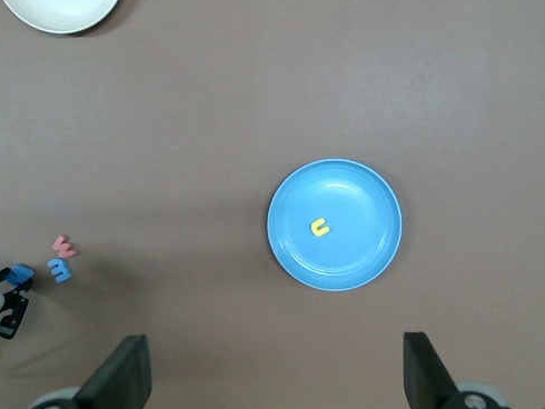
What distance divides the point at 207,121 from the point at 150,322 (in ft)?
1.097

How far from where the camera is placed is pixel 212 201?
0.672 meters

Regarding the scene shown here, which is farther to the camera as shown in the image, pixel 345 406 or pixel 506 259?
pixel 345 406

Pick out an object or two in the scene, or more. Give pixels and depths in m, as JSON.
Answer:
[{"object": "blue plate", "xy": [376, 249], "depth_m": 0.642}]

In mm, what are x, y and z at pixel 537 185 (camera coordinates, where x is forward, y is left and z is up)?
(610, -396, 29)

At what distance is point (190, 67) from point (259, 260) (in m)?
0.312

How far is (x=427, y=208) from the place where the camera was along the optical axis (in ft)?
2.082

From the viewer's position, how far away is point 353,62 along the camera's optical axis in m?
0.616

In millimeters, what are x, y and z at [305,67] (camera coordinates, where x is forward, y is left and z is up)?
(626, -49, 203)

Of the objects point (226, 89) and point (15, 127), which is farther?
point (15, 127)

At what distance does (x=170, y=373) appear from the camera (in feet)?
2.376

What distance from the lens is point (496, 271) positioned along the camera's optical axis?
2.087ft

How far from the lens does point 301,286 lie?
26.60 inches

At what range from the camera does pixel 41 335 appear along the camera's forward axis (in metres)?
0.740

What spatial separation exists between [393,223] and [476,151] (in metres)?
0.164

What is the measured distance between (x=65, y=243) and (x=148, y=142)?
8.22 inches

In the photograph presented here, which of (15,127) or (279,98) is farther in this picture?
(15,127)

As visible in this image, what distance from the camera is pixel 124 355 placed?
138mm
